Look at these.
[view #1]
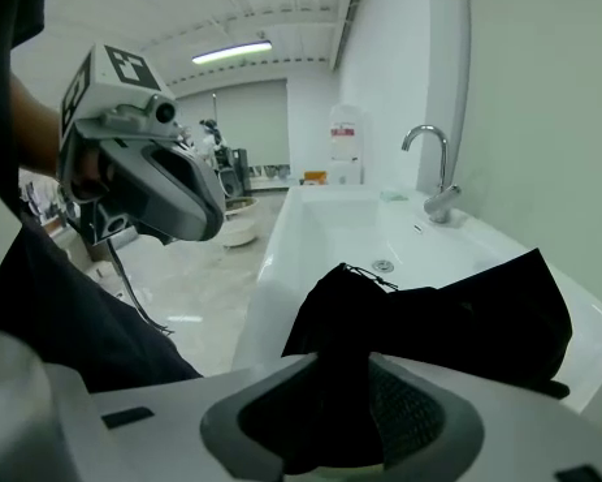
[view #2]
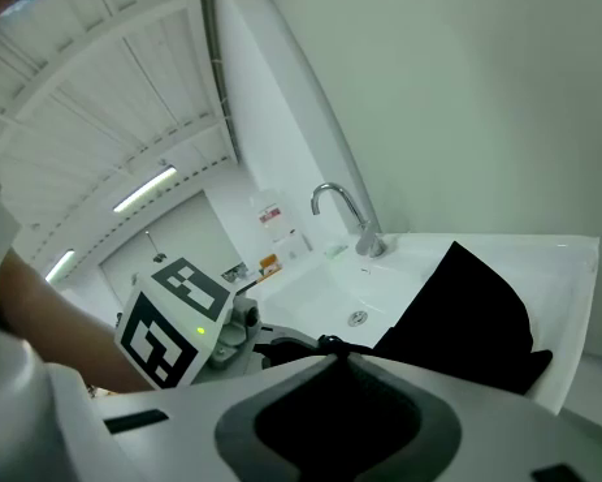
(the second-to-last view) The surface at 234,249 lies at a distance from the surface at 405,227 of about 1.99 meters.
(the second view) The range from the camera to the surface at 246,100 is 1.37 meters.
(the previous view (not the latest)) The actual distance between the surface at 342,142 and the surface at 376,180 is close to 0.55 meters.
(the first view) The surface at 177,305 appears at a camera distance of 1.50 meters.
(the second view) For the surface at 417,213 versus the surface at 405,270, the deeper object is the surface at 417,213.
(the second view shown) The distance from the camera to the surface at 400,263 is 0.44 meters.
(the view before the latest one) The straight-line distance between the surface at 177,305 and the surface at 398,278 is 1.69 meters.
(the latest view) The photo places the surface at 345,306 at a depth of 0.65 meters.
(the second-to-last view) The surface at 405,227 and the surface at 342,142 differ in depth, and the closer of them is the surface at 405,227.
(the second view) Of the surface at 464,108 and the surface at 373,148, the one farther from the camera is the surface at 373,148.
